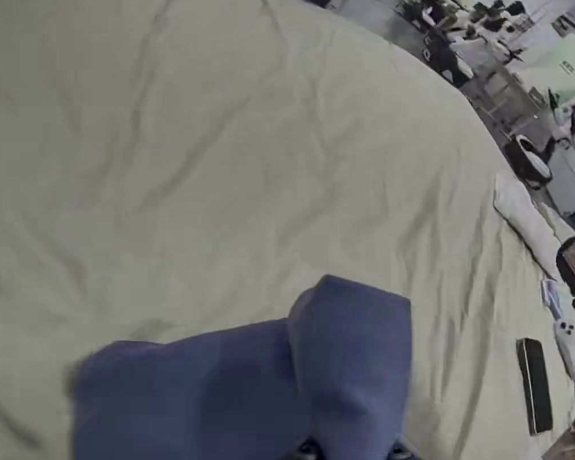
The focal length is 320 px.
Estimate how far from the lens the spot at (142,195) is. In mm, please. Roughly is fine.
264 mm
How far is the spot at (561,210) from the spot at (413,196) in mm? Roughly is fine.
4884 mm
From the camera, how far is the spot at (242,268) in mm? Roughly is fine.
274 mm
I'm checking: the spot at (413,196) further than 900 mm from the camera?
Nope
Estimate how far from the lens the spot at (405,62) is. In mm, please. Roughly is fine.
864 mm
Guess how far the spot at (561,210) is from the lens. In mm, please. Roughly is fine.
3576 mm
Estimate the camera's range to the spot at (398,29). In mm, please. Roughly is fine.
4438 mm
Work out how far the spot at (379,29) is from the camera's viewpoint. In mm, please. Roughly is fine.
3768 mm
